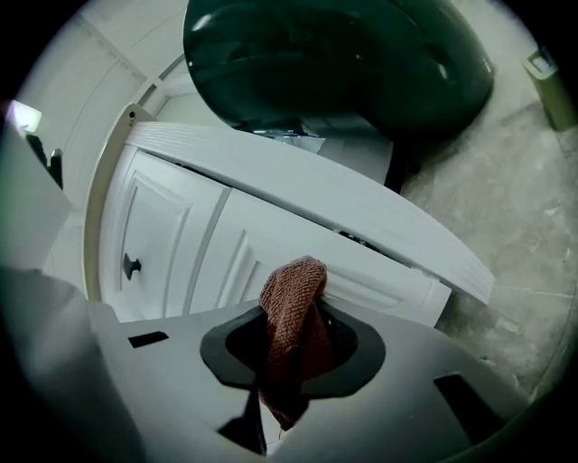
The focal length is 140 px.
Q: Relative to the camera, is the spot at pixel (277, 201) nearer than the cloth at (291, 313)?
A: no
